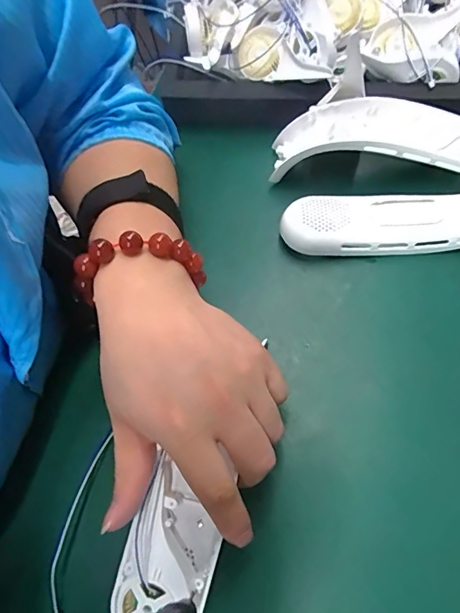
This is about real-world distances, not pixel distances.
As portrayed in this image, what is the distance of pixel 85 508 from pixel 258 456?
133 mm

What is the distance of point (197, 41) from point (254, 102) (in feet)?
0.25

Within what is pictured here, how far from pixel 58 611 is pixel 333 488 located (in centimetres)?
18.4

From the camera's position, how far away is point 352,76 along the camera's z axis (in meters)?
0.35

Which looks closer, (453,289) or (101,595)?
(101,595)

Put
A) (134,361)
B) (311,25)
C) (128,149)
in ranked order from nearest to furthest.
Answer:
(134,361)
(128,149)
(311,25)

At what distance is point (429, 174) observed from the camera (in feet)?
1.17

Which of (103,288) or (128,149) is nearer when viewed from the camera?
(103,288)

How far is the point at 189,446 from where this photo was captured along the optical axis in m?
0.22

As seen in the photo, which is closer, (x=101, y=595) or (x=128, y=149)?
(x=101, y=595)

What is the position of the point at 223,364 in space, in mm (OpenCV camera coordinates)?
(-3, 32, 236)

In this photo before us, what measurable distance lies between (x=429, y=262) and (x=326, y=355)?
0.12 meters

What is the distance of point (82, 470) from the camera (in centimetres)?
30.3

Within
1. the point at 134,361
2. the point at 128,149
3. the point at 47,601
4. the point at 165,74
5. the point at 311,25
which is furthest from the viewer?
the point at 165,74

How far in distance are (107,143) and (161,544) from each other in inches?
10.34

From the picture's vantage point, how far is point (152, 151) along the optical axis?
0.33 m

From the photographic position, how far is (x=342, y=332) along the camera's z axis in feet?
1.06

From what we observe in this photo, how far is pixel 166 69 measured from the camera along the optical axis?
1.407 ft

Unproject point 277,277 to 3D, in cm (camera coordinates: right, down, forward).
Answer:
(3.8, -2.2, 34.6)

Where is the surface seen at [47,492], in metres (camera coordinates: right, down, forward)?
(-0.120, 0.124, 0.291)

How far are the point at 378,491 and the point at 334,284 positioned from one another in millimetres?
155

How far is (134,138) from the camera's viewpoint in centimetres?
32.7

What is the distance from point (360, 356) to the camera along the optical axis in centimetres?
31.7
